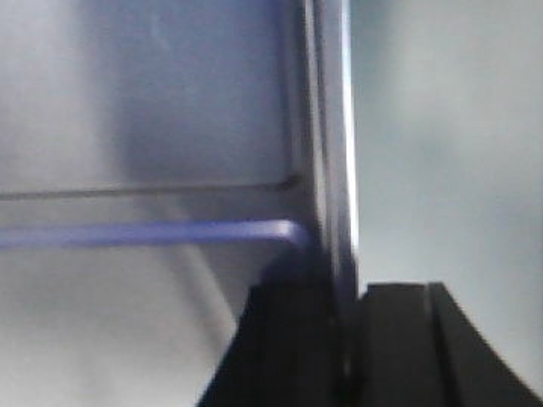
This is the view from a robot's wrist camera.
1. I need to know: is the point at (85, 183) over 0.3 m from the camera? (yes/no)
No.
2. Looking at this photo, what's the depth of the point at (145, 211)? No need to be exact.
Roughly 0.13 m from the viewpoint.
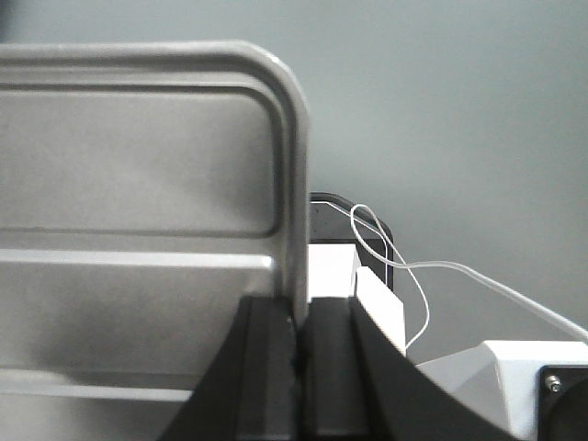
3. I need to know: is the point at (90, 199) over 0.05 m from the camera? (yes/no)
Yes.
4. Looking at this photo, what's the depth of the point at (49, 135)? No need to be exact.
Roughly 0.11 m from the viewpoint.
